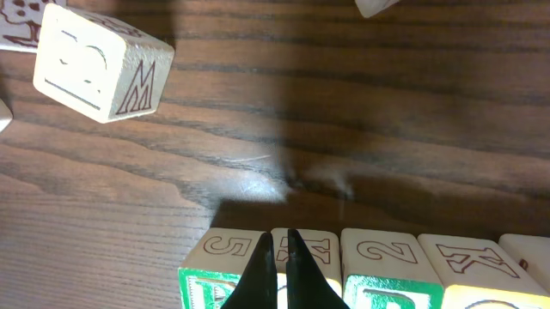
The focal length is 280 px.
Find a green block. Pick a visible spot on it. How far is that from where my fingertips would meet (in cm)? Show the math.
Where the fingertips would meet: at (271, 255), depth ≈ 9.5 cm
Green block: at (373, 292), depth ≈ 9.2 cm
Ahead = object depth - fingertip depth = 9.2 - 9.5 = -0.3 cm
Right of the fingertips ≈ 3.4 cm
Down from the fingertips ≈ 1.1 cm
Straight-line distance = sqrt(ahead^2 + right^2 + down^2) = sqrt((-0.3)^2 + 3.4^2 + 1.1^2) = 3.6 cm
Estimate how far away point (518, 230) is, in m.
0.107
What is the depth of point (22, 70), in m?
0.130
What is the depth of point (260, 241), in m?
0.087
